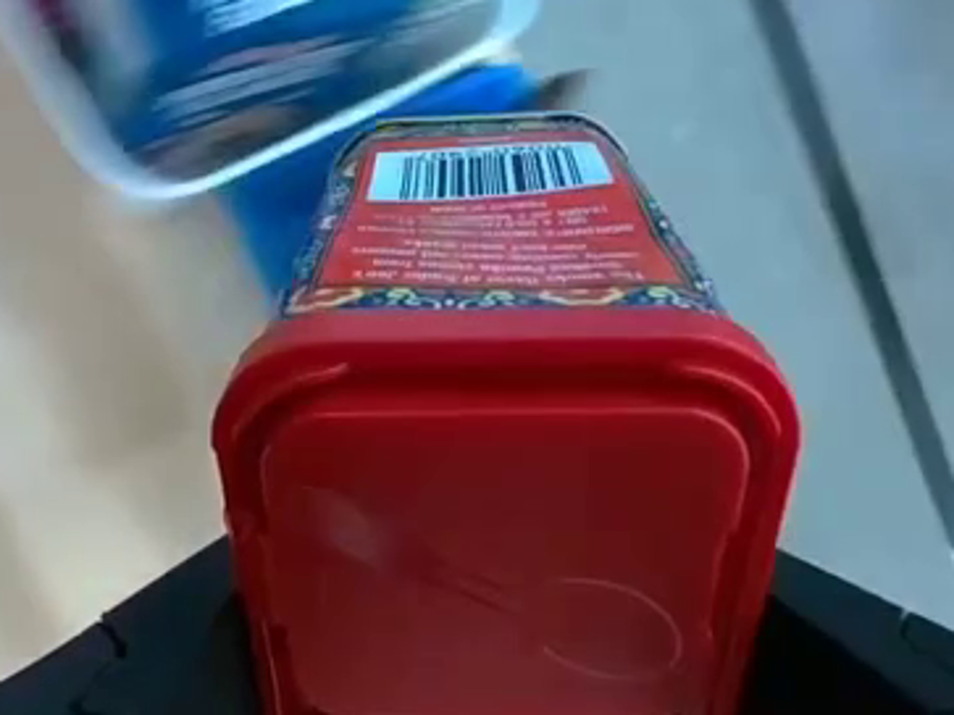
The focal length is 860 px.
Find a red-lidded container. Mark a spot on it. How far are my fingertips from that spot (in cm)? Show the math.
Where the fingertips would meet: pixel (497, 553), depth ~ 10.9 cm
Red-lidded container: pixel (508, 419), depth ~ 6.5 cm
Forward = object depth - fingertip depth = 6.5 - 10.9 = -4.4 cm
Right of the fingertips ~ -0.3 cm
Down from the fingertips ~ -1.8 cm
Total distance = sqrt(forward**2 + right**2 + down**2) = sqrt((-4.4)**2 + (-0.3)**2 + (-1.8)**2) = 4.8 cm
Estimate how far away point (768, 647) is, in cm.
7.8
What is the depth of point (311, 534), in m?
0.07
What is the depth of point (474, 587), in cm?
7.3
